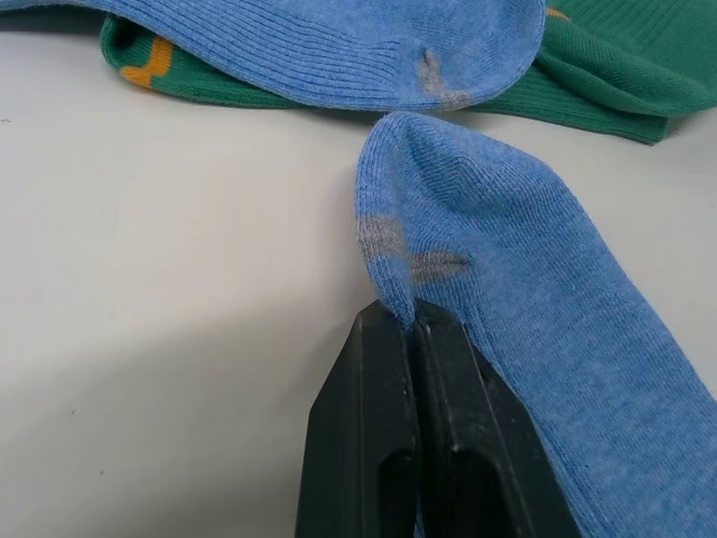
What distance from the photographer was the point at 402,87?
13.2 cm

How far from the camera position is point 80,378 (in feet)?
0.289

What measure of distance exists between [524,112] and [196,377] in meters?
0.146

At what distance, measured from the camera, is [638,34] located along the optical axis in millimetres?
178

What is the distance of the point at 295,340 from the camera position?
0.099 m

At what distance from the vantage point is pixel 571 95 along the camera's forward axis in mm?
168

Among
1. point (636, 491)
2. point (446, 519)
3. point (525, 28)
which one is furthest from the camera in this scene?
point (525, 28)

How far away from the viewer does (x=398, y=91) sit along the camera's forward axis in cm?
13.1

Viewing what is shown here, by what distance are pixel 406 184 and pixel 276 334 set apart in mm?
48

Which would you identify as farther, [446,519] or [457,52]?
[457,52]

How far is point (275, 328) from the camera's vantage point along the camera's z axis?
0.099 meters

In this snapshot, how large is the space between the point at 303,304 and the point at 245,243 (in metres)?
0.020

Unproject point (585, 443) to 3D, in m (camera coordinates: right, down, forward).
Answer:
(0.047, 0.037, 0.091)

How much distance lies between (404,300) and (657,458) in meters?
0.064

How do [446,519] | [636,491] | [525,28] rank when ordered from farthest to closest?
[525,28]
[636,491]
[446,519]

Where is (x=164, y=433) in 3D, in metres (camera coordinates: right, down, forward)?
(-0.038, 0.032, 0.085)

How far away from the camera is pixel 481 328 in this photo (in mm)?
99

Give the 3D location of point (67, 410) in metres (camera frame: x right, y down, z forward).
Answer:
(-0.056, 0.028, 0.085)

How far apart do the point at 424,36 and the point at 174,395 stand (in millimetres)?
133

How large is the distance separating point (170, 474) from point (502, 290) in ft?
0.265

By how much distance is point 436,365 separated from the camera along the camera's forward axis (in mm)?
69

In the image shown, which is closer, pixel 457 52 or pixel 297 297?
pixel 297 297

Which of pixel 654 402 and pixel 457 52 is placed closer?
pixel 654 402
